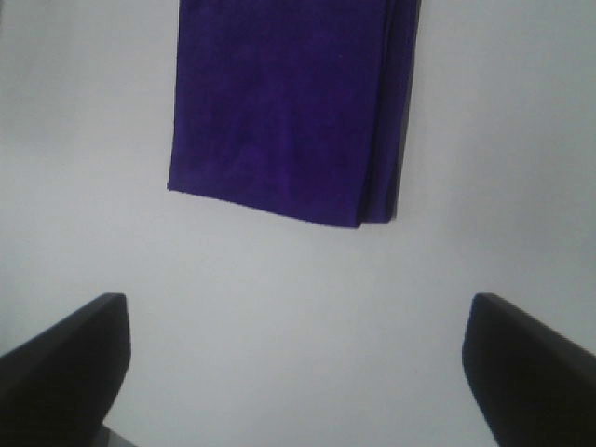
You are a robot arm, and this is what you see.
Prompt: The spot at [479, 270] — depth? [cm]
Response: 25.8cm

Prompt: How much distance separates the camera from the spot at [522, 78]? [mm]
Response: 239mm

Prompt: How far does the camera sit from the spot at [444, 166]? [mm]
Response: 260mm

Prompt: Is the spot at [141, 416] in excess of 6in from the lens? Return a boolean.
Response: true

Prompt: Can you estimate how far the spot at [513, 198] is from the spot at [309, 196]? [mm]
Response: 112mm

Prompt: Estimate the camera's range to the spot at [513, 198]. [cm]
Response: 24.6cm

